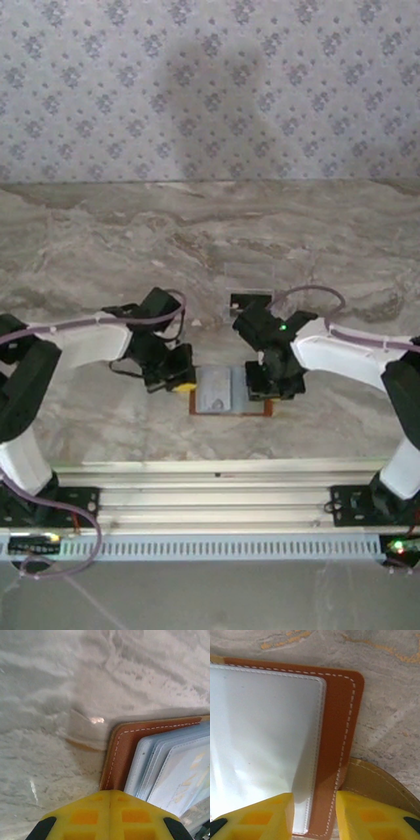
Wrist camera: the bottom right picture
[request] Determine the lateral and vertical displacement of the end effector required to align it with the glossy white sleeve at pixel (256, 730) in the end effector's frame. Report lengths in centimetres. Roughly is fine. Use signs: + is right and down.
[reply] (-3, -4)
